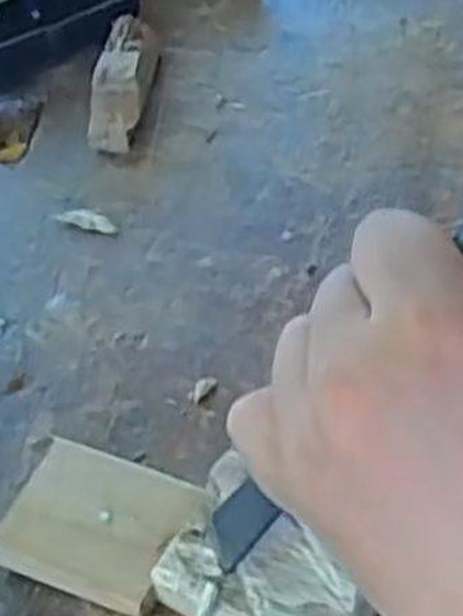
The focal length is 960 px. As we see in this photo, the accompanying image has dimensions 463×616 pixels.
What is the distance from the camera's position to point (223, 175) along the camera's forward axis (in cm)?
45.1

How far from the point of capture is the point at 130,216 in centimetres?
43.7

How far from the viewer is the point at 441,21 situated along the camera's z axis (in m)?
0.535

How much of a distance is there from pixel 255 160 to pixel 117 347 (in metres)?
0.130

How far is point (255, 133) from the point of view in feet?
1.556

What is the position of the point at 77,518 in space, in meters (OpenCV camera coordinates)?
(-0.049, 0.067, 0.310)

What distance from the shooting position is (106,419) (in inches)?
13.92

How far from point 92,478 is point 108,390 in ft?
0.166

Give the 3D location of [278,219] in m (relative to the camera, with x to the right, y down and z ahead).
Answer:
(0.021, -0.039, 0.424)

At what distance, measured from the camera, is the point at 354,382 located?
0.217 m

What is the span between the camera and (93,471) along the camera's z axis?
32.1 cm

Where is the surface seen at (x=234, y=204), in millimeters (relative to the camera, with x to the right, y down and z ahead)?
(2, -47, 437)

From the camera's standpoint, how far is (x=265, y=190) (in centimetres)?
44.1

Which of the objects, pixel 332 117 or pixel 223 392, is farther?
pixel 332 117

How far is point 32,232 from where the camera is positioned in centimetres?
43.5

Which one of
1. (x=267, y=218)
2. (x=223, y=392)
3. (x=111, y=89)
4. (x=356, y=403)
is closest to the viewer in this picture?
(x=356, y=403)

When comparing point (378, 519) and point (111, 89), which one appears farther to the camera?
point (111, 89)

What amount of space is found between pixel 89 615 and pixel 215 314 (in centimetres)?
13.3

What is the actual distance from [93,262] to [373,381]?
22.4 centimetres

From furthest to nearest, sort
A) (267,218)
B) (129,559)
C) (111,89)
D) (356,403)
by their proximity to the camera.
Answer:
(111,89), (267,218), (129,559), (356,403)

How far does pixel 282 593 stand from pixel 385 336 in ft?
0.310

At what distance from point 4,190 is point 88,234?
0.058 metres

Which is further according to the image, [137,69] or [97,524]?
[137,69]
